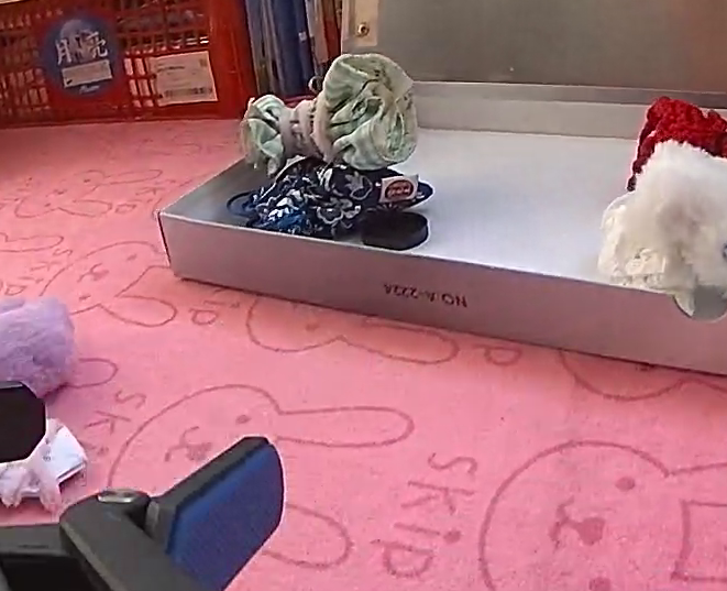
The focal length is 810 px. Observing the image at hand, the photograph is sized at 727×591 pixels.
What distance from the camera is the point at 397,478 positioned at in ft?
0.843

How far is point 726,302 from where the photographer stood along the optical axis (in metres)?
0.262

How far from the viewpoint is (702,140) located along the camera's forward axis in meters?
0.356

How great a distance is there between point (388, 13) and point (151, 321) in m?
0.300

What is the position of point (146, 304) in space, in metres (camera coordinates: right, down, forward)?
(-0.105, 0.005, 0.389)

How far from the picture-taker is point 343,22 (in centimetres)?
57.0

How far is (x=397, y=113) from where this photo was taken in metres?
0.412

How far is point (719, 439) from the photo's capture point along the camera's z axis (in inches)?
9.58

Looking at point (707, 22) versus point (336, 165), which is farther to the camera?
point (707, 22)

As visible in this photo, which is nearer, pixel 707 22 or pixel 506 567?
pixel 506 567

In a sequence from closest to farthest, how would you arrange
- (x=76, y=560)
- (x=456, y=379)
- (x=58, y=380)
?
1. (x=76, y=560)
2. (x=456, y=379)
3. (x=58, y=380)

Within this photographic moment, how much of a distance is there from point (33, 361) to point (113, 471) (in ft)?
0.211

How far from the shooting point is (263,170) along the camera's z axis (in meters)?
0.449

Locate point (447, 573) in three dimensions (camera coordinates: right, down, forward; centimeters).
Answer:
(2.1, 7.8, 21.9)

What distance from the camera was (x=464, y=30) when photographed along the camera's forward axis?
0.540m

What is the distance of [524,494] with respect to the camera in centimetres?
23.9

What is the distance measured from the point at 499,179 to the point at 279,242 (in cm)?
14.9

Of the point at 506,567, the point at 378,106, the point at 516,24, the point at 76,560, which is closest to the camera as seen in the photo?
the point at 76,560

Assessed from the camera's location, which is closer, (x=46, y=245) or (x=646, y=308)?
(x=646, y=308)

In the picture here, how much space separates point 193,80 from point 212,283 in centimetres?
31.8

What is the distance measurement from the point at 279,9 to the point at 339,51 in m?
0.058

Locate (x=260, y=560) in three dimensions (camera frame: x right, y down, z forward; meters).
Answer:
(-0.033, 0.079, 0.237)

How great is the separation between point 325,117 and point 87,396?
179 mm
